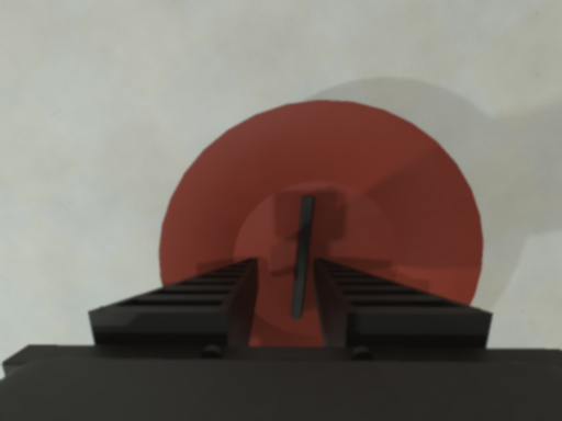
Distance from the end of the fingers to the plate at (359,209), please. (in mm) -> 52 millimeters
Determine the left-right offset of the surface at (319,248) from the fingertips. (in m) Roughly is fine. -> 0.02 meters right
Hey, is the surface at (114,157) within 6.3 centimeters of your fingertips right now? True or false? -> False
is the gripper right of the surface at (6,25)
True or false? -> True
